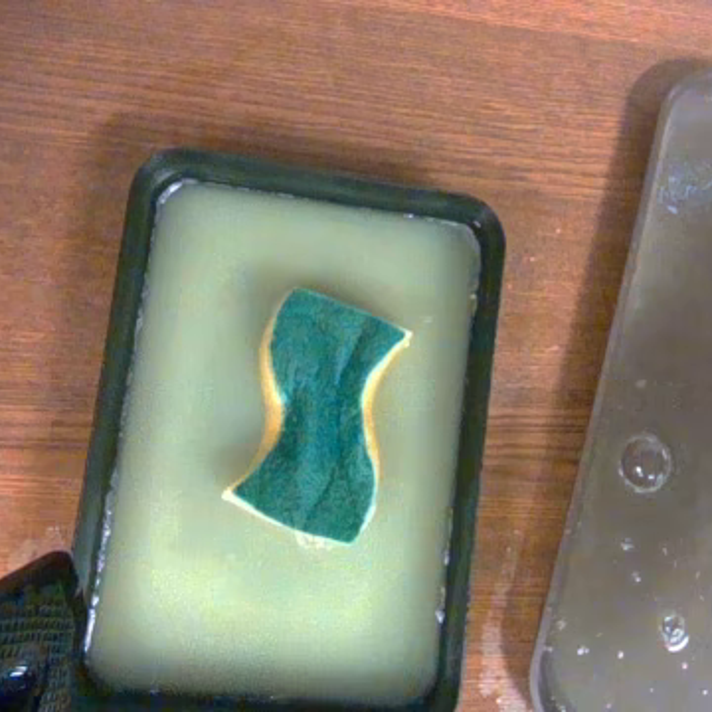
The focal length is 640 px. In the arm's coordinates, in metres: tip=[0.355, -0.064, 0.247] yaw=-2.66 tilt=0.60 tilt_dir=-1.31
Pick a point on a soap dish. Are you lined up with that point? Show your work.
Soap dish: pixel (127, 396)
Going straight down, the gripper lands at: (336, 482)
Error right in the image ~ -0.108 m
Error up in the image ~ 0.042 m
Image right, in the arm's axes = (cos(yaw), sin(yaw)) = (cos(-2.66), sin(-2.66)) = (-0.886, -0.463)
Image up, in the arm's axes = (-sin(yaw), cos(yaw)) = (0.463, -0.886)
Move = error right * image right + error up * image up = -0.108 * (-0.886, -0.463) + 0.042 * (0.463, -0.886) = (0.115, 0.013) m
Goal = tip + move = (0.355, -0.064) + (0.115, 0.013) = (0.470, -0.051) m
Distance to move = sqrt(0.115**2 + 0.013**2) = 0.116 m
Lined up (within 0.02 m)? 0.116 >= 0.02, so no
